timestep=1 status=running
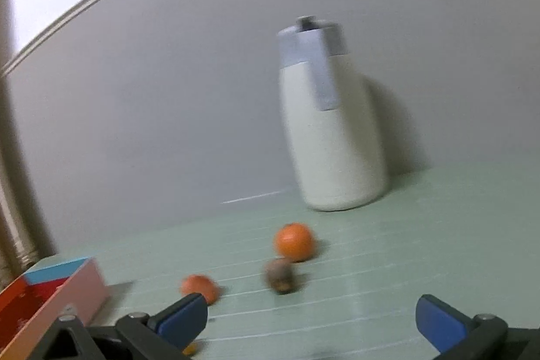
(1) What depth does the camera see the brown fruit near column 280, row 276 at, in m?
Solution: 0.278m
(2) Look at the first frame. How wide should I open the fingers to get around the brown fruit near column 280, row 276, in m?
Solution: 0.028m
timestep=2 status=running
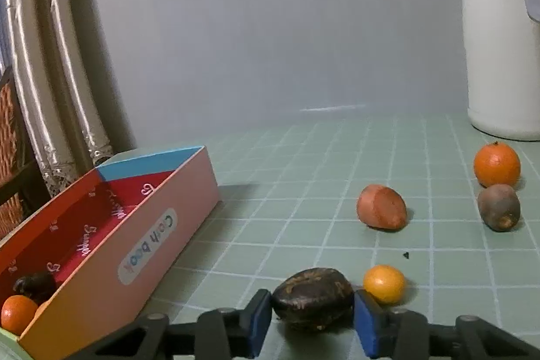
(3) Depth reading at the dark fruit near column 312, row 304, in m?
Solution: 0.128m
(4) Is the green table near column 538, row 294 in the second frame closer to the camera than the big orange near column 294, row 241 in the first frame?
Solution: yes
